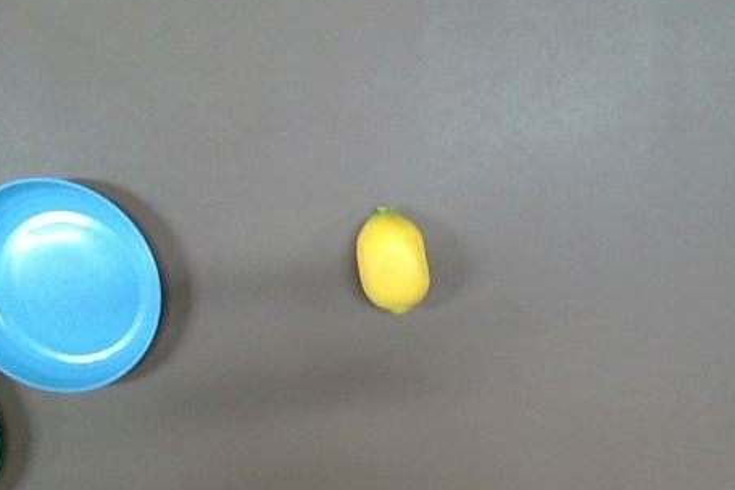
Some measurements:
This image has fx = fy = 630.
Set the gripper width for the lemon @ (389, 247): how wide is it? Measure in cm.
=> Something like 5.7 cm.
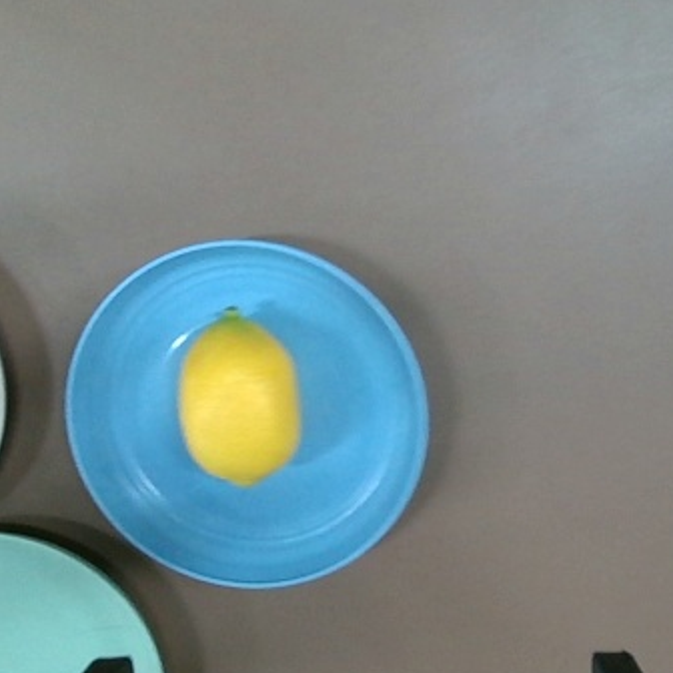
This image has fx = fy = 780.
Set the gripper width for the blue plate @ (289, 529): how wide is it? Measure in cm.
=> Something like 19.9 cm.
